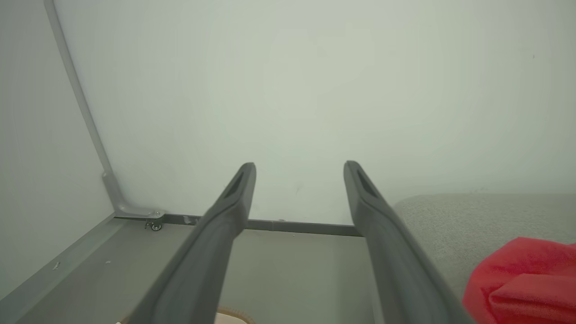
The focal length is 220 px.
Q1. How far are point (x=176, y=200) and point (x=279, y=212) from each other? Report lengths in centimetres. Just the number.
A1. 42.9

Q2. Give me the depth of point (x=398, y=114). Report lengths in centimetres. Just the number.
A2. 61.9

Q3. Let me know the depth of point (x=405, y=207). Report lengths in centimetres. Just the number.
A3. 43.6

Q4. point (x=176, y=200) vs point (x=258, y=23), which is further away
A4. point (x=176, y=200)

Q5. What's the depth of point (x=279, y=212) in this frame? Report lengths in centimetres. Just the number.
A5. 84.6

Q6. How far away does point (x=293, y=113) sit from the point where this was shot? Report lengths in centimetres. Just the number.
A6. 67.0

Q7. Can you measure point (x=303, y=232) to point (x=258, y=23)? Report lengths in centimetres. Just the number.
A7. 69.3

